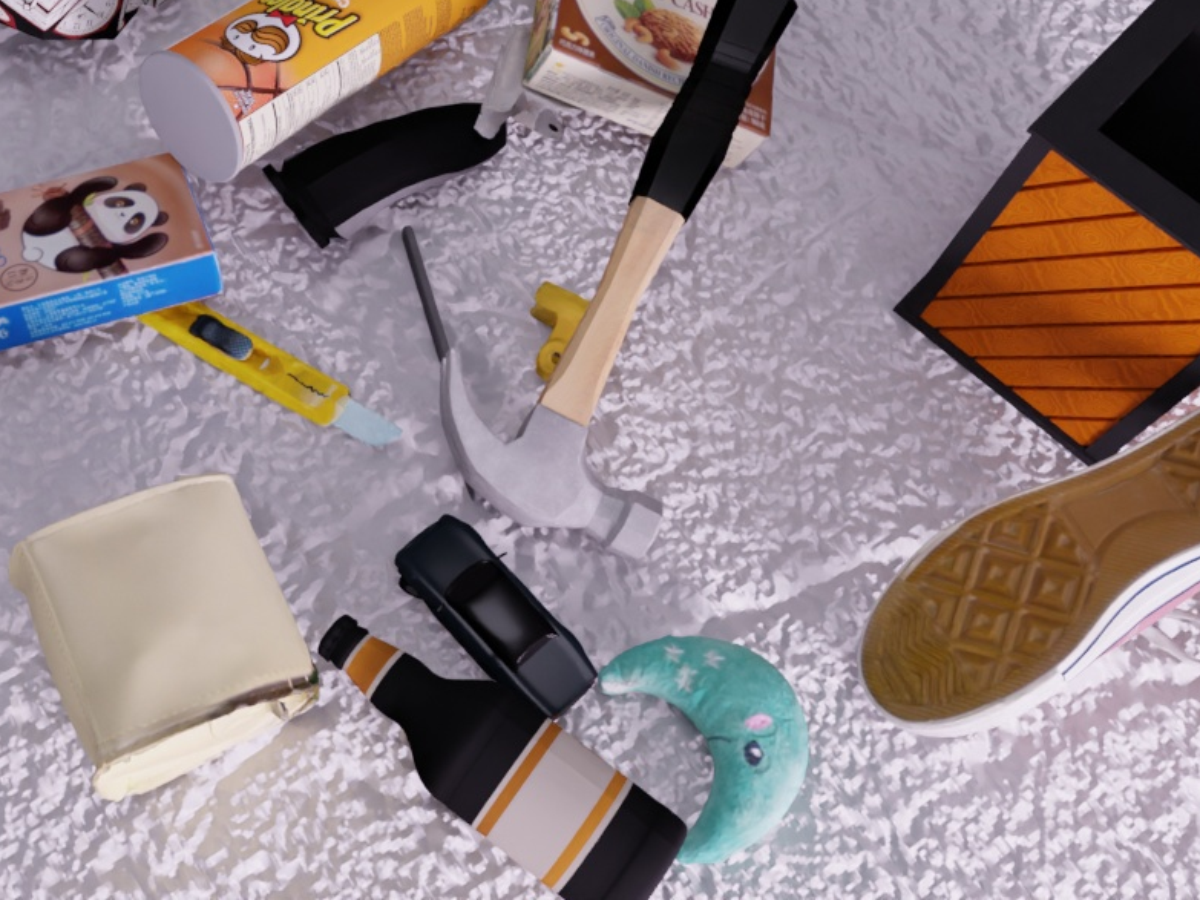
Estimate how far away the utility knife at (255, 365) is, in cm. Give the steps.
Edge pixels: (163, 309), (394, 441)
Real size parallel to the image plane ≈ 14.1 cm
Size in pixels = sqrt((394 - 163)^2 + (441 - 309)^2) = 266 px
Focal length ≈ 1410 px
Depth = focal length * real size / size in pixels = 1410 * 14.1 / 266 = 74.7 cm
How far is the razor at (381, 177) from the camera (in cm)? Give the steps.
Edge pixels: (298, 222), (505, 126)
Real size parallel to the image plane ≈ 12.7 cm
Size in pixels = sqrt((505 - 298)^2 + (222 - 126)^2) = 228 px
Depth = focal length * real size / size in pixels = 1410 * 12.7 / 228 = 78.5 cm
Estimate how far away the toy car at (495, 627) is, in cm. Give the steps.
Edge pixels: (414, 536), (578, 700)
Real size parallel to the image plane ≈ 11.2 cm
Size in pixels = sqrt((578 - 414)^2 + (700 - 536)^2) = 232 px
Depth = focal length * real size / size in pixels = 1410 * 11.2 / 232 = 68.1 cm
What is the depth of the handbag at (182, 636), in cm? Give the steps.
Edge pixels: (111, 501), (215, 757)
Real size parallel to the image plane ≈ 12.6 cm
Size in pixels = sqrt((215 - 111)^2 + (757 - 501)^2) = 276 px
Depth = focal length * real size / size in pixels = 1410 * 12.6 / 276 = 64.4 cm
